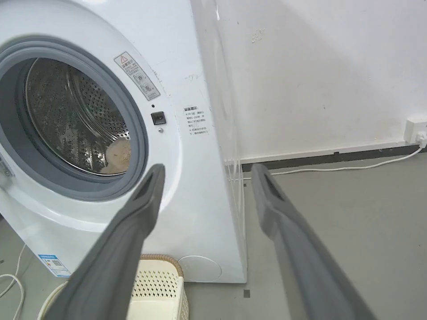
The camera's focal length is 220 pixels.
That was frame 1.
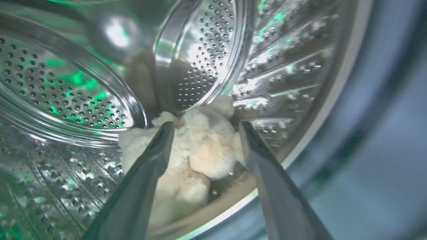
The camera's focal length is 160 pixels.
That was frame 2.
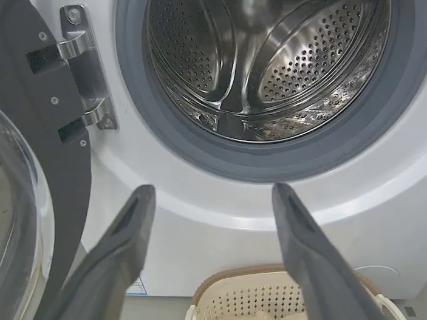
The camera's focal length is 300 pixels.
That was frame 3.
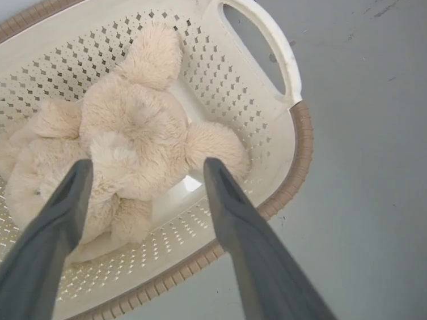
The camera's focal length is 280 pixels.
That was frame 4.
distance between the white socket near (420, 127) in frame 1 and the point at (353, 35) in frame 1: 44 centimeters
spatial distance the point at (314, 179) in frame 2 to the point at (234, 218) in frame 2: 8 centimeters
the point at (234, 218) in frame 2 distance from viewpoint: 16 centimeters
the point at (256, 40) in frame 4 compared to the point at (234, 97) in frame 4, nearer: the point at (234, 97) in frame 4
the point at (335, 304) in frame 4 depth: 36 centimeters
